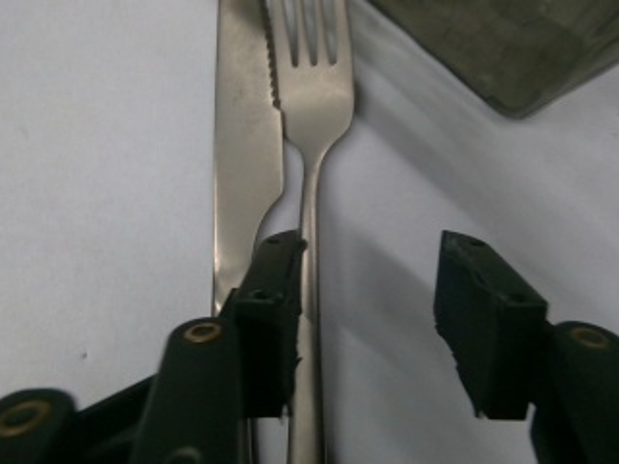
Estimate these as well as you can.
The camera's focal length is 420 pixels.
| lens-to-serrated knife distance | 127 mm |
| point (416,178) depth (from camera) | 127 mm |
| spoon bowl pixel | not visible |
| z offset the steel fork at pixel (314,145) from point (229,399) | 71 mm |
